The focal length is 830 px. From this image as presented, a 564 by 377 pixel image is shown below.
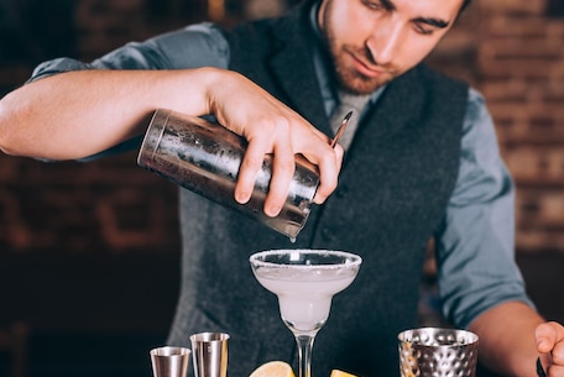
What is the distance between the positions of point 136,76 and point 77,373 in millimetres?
2420

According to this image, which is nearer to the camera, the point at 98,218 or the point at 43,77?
the point at 43,77

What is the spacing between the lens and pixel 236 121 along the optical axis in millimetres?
1289

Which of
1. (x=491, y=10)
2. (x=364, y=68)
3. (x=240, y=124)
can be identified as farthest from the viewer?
(x=491, y=10)

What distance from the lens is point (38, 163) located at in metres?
3.67

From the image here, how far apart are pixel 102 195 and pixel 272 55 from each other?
2.07 m

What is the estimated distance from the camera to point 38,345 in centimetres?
358

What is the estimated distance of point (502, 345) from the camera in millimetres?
1583

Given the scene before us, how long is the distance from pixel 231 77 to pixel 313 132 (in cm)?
18

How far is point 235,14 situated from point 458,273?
2175mm

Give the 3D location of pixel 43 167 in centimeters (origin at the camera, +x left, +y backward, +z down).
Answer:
(105, -369, -9)

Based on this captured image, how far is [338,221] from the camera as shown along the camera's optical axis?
5.85ft

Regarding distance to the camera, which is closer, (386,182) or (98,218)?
(386,182)

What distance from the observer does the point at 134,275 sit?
3648 mm

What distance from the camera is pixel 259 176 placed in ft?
4.07

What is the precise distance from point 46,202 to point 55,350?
2.16 feet

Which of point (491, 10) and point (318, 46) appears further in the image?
point (491, 10)

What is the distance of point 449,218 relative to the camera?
1.87m

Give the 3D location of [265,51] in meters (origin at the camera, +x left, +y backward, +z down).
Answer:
(0.04, -1.89, -0.31)

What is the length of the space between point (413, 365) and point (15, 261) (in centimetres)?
280

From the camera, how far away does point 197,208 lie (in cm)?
183

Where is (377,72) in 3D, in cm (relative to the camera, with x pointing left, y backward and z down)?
(-20, -174, -24)

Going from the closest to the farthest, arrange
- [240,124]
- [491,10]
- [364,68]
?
[240,124] → [364,68] → [491,10]
